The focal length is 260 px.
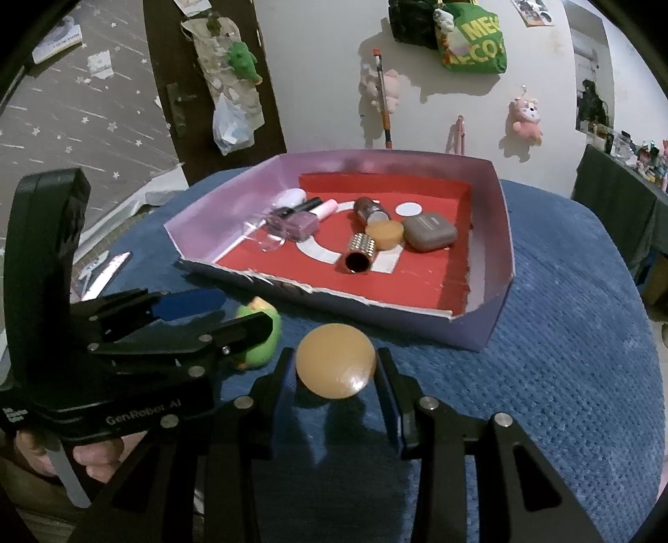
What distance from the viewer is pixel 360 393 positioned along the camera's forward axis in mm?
147

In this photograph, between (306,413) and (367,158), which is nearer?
(306,413)

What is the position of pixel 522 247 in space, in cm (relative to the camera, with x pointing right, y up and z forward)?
(20.1, 4.6, 21.9)

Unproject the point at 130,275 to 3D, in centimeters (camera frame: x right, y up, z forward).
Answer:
(-32.9, 2.3, 31.5)

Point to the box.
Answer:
[504, 251]

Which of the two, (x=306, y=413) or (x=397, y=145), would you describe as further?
(x=397, y=145)

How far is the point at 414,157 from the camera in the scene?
0.915 ft

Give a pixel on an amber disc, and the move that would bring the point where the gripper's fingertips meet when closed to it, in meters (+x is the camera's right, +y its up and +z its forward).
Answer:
(335, 361), offset (-0.001, 0.004, -0.017)

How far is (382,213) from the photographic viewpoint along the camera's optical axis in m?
0.25

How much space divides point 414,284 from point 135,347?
195 millimetres

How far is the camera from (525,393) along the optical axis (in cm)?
11.9

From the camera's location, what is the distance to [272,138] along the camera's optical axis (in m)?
1.33

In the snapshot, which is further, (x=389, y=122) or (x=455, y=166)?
(x=389, y=122)

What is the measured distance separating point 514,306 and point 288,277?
0.20 meters

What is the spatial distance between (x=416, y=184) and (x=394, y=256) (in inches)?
5.26

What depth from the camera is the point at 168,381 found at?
78 millimetres

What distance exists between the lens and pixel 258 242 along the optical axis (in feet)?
0.97

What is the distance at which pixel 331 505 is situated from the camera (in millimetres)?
99

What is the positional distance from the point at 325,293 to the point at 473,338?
3.84 inches
